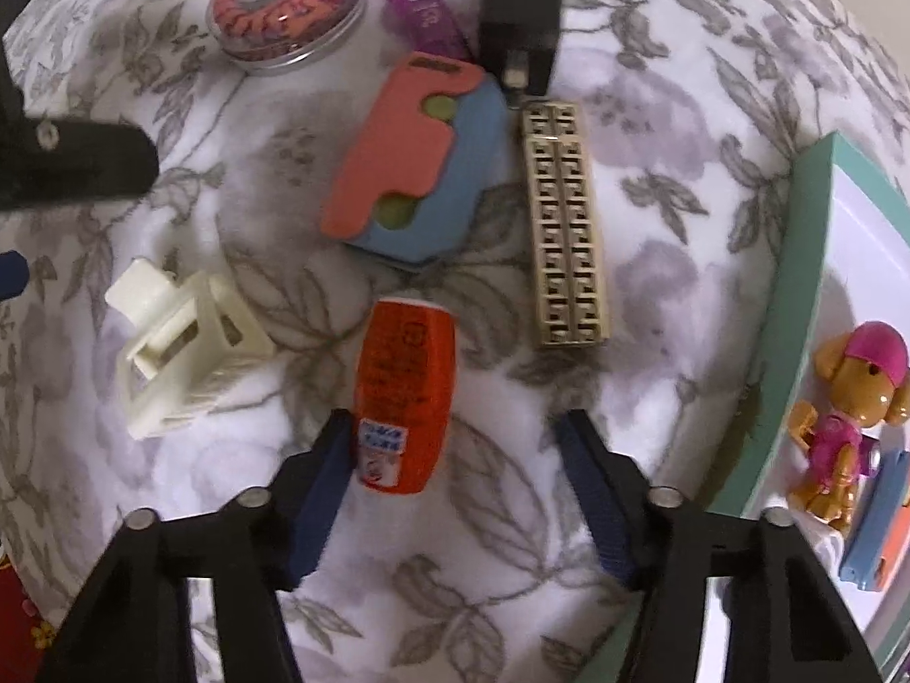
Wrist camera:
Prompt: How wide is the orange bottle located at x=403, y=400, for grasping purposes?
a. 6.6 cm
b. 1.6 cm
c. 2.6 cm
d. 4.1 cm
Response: c.

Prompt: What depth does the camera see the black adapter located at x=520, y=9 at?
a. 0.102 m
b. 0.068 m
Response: a.

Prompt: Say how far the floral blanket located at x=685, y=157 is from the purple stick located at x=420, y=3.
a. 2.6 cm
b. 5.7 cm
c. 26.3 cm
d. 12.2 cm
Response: d.

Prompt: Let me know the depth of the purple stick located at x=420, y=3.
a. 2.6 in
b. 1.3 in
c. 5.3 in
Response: c.

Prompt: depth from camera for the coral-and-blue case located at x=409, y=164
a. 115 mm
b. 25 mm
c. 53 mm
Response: a.

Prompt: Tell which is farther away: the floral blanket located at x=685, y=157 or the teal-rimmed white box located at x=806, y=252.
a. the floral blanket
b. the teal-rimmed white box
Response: a.

